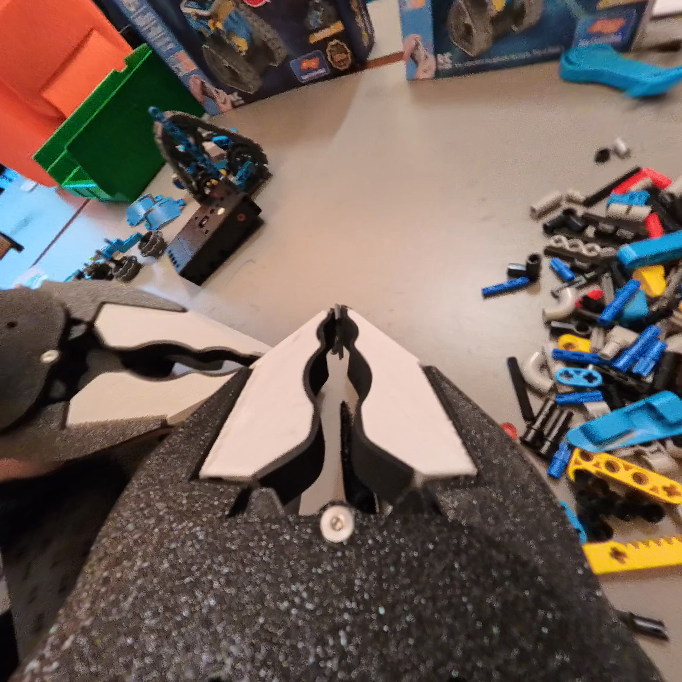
### Check whether the distance from the camera to point x=120, y=122 exceeds 90 cm.
1: Yes
2: No
2: No

### Could you estimate how far point x=199, y=453 is from the camera?
1: 12.3 cm
2: 6.8 cm
2: 6.8 cm

### Distance from camera: which is greater, point x=648, y=499 or point x=376, y=205?
1: point x=376, y=205
2: point x=648, y=499
1: point x=376, y=205

### How far off is point x=112, y=227 from whoever took this picture?
1: 28.9 cm
2: 49.5 cm
2: 49.5 cm

### Estimate the camera's range to point x=149, y=189.
1: 32.6 cm
2: 49.9 cm
2: 49.9 cm

### How far is point x=120, y=122 located from point x=149, y=189?
1: 5.7 cm
2: 15.5 cm
3: 9.4 cm
4: 25.5 cm
3: 9.4 cm

